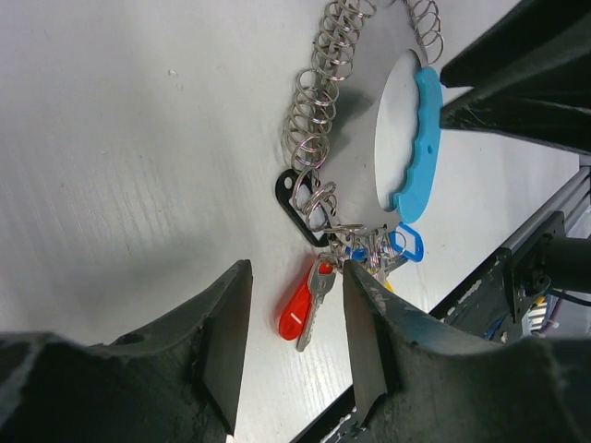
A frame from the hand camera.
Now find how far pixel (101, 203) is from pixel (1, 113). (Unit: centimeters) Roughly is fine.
4 centimeters
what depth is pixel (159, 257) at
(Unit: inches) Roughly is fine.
6 inches
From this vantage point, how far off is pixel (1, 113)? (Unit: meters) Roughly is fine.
0.11 meters
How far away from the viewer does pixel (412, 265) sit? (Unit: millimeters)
265 millimeters
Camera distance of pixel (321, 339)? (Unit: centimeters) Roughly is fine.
21 centimeters
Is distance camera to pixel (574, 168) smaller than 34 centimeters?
nope
